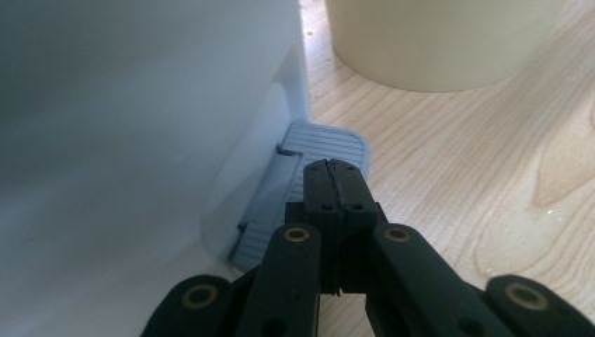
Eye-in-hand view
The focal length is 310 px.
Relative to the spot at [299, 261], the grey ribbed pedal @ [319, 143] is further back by 6.2 cm.
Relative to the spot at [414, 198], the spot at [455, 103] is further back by 2.7 cm.
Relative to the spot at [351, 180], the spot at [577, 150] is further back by 5.3 cm.
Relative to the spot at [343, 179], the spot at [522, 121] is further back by 6.5 cm.
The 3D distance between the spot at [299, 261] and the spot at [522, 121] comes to 15.5 cm.
